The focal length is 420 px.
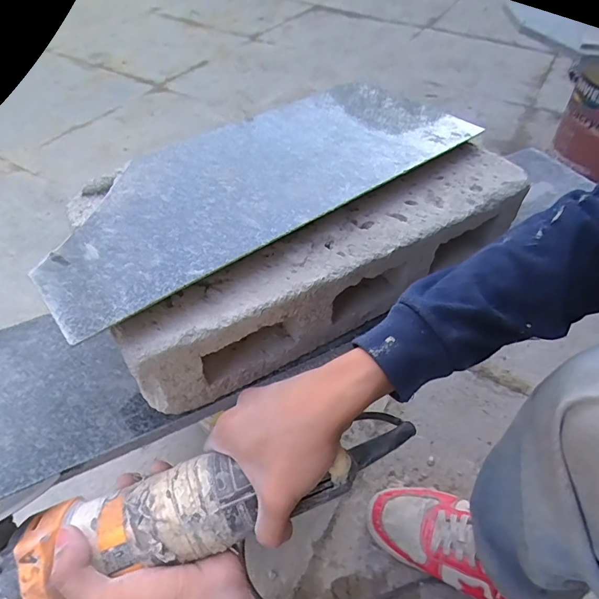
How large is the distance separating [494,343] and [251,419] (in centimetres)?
16.3

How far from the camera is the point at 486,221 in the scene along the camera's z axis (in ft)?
1.338

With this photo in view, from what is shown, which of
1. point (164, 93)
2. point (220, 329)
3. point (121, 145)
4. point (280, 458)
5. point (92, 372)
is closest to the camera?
point (280, 458)

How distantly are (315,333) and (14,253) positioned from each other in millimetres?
917

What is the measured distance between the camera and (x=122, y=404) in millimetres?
348

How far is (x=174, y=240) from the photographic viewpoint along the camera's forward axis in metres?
0.307

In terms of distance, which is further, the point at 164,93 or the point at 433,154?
the point at 164,93

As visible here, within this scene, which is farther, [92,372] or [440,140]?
[440,140]

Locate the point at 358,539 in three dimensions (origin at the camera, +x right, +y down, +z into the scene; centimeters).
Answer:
(8.4, 34.1, 59.5)

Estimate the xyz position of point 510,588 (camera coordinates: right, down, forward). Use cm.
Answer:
(22.7, 31.2, 45.3)

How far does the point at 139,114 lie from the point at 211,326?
145.0 cm

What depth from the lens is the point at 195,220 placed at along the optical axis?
1.060 ft

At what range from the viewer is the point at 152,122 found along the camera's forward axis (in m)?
1.435

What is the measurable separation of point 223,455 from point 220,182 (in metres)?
0.220

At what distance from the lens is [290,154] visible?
1.283 feet

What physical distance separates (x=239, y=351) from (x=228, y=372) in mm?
23

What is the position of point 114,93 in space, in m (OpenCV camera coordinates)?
(-0.684, -0.759, 1.551)

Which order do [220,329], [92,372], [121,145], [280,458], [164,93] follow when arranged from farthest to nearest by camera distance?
[164,93]
[121,145]
[92,372]
[220,329]
[280,458]

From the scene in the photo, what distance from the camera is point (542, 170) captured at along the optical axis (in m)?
0.612

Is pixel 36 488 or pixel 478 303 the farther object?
pixel 36 488

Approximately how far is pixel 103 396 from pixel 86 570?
0.137 meters

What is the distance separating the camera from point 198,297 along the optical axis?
30.0 centimetres

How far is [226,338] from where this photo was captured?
296 mm
